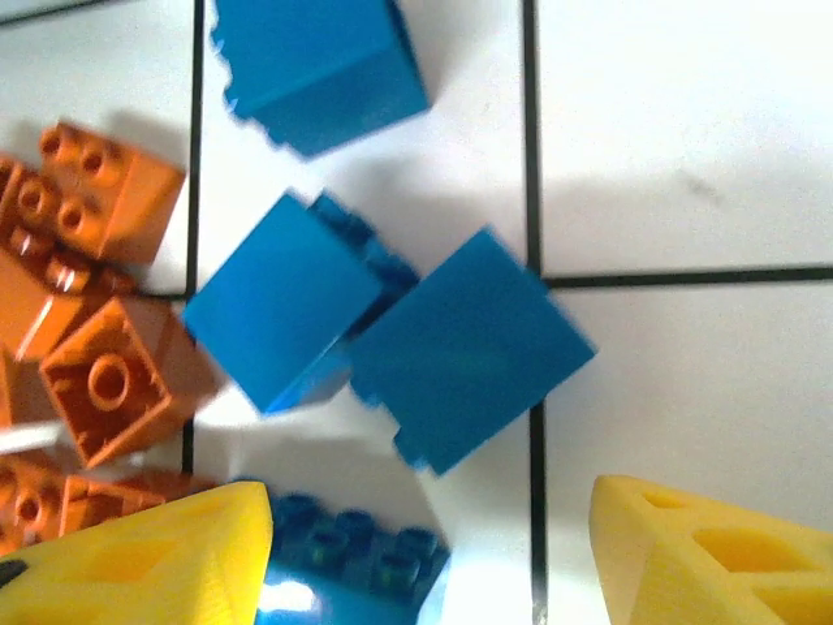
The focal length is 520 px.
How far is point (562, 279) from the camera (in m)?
0.124
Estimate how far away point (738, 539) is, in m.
0.069
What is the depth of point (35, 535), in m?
0.141
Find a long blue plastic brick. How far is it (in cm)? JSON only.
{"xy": [310, 276], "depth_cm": 10.7}
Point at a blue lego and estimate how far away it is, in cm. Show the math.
Position in the image: (326, 70)
Edges: (232, 78), (421, 78)
Span in the image = 421 - 232 = 189 px
True span: about 4.3 cm
Distance = focal length * true span / span in the image = 520 * 4.3 / 189 = 11.8 cm
